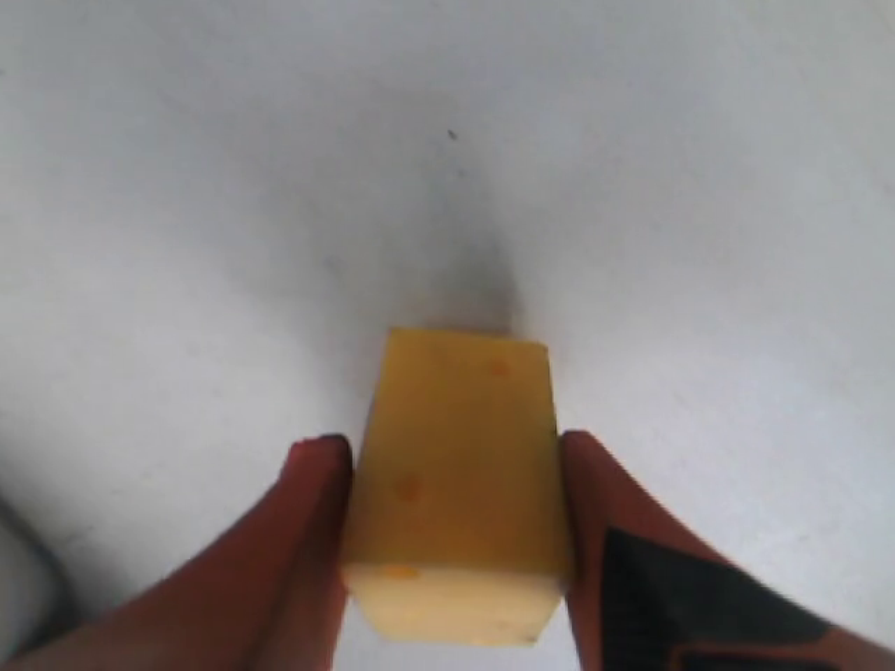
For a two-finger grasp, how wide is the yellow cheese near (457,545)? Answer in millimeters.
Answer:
31 mm
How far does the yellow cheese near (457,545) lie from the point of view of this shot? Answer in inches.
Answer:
3.8 in
